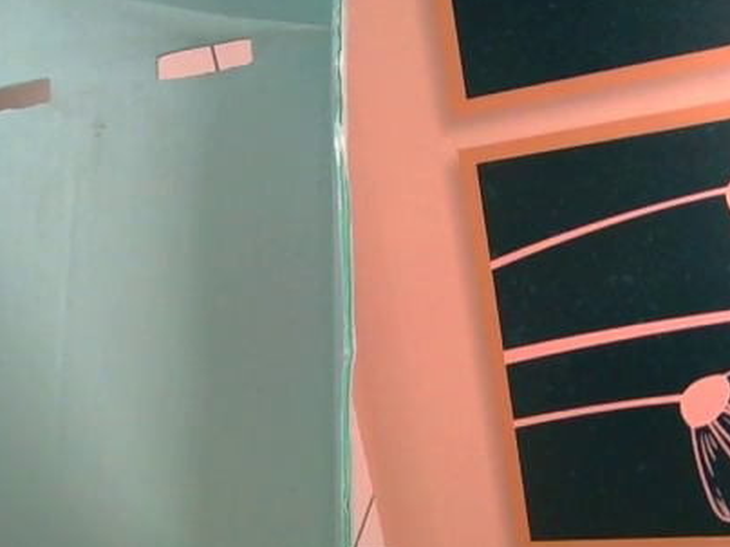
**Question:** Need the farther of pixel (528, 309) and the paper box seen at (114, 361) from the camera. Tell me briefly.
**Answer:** pixel (528, 309)

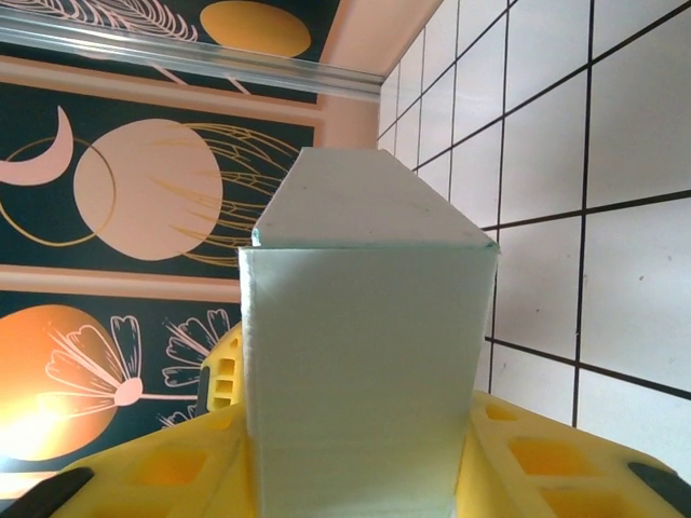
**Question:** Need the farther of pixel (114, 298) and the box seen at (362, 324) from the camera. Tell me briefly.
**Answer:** pixel (114, 298)

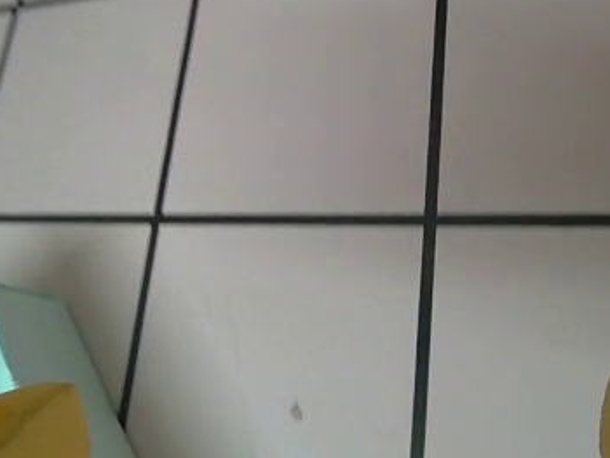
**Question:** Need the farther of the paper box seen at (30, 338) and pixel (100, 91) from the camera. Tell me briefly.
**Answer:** pixel (100, 91)

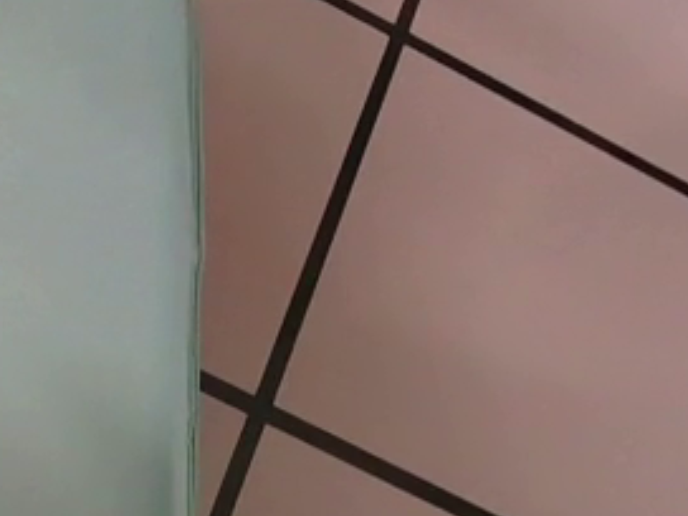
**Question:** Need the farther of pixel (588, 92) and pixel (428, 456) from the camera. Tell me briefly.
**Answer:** pixel (588, 92)

